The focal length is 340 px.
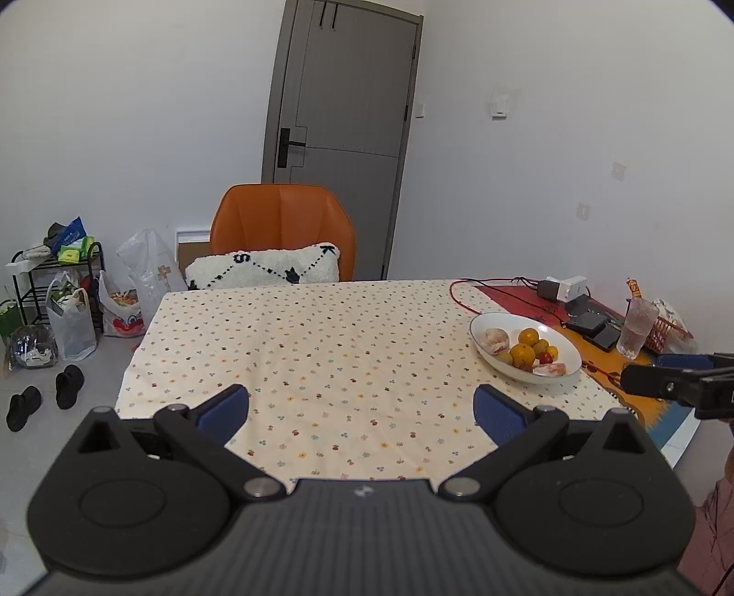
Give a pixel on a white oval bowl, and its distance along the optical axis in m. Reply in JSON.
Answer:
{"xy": [547, 335], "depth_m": 0.567}

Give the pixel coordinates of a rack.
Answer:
[56,263]

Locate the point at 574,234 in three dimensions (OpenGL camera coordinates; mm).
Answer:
(731, 249, -1000)

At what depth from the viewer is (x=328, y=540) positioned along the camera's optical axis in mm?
46

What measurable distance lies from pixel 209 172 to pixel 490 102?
4.932ft

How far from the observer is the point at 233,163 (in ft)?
5.59

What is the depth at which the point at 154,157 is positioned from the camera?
1.50 meters

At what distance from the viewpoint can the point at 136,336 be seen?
1.61 metres

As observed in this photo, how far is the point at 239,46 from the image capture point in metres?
1.39

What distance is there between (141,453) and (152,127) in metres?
2.02

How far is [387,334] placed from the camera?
0.56 metres

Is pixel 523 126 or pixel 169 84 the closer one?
pixel 523 126

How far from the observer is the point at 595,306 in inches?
33.91

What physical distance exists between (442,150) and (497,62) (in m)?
0.59

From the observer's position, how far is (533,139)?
3.611 feet

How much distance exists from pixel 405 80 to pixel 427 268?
4.022ft

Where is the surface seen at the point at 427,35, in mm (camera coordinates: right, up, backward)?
(403, 1696, -1605)

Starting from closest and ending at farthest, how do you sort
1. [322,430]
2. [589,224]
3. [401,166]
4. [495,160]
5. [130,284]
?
1. [322,430]
2. [589,224]
3. [495,160]
4. [130,284]
5. [401,166]

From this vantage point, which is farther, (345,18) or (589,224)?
(345,18)
